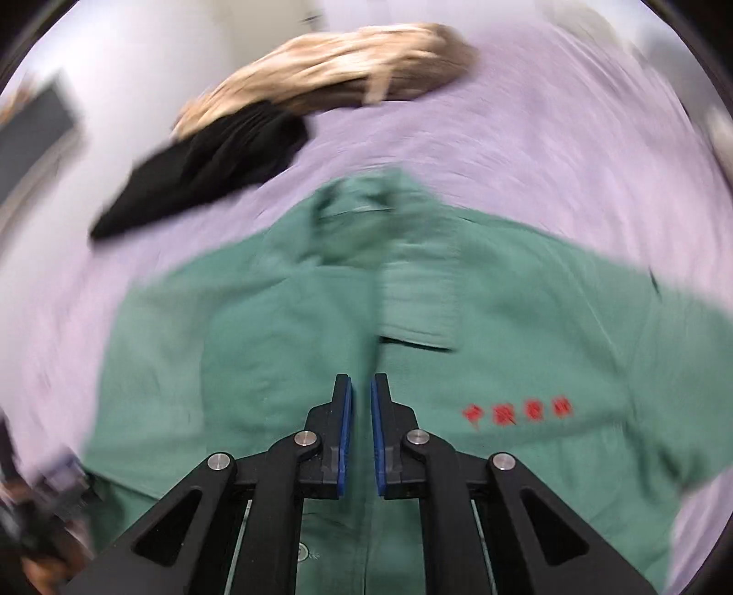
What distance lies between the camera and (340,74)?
362mm

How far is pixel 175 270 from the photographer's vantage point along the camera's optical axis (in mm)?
233

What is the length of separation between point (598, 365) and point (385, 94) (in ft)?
1.591

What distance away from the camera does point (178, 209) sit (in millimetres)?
281

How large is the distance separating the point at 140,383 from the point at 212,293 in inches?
3.82

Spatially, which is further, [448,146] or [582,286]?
[448,146]

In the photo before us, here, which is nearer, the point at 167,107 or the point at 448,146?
the point at 448,146

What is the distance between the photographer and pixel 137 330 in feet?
0.624

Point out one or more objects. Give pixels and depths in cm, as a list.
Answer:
- collar (358,206): 22.2 cm
- shirt (274,343): 16.3 cm
- red lettering (533,409): 12.1 cm

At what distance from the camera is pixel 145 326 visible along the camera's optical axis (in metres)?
0.192

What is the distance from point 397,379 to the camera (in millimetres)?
148

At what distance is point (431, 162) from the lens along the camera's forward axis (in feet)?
0.884

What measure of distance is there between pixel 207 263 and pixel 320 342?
0.146 metres

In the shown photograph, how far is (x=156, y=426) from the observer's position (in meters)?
0.150

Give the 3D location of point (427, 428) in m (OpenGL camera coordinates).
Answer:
(0.034, -0.060, -0.132)

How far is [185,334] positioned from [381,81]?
1.580 feet

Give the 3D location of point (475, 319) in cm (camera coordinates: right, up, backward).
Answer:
(6.7, -0.5, -15.4)

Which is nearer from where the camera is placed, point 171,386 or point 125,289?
point 171,386
